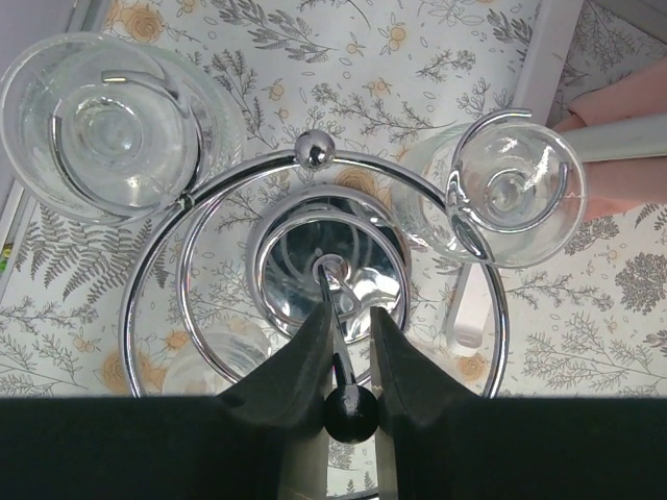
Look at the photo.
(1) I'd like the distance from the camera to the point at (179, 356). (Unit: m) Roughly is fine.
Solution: 0.41 meters
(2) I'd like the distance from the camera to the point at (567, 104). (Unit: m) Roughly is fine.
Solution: 0.40 meters
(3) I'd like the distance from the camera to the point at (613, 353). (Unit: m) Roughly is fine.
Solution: 0.43 meters
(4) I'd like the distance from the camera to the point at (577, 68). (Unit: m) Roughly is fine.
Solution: 0.40 meters
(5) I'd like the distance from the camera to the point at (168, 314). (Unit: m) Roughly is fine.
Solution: 0.41 meters
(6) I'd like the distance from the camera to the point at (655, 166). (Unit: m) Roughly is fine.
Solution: 0.24 meters
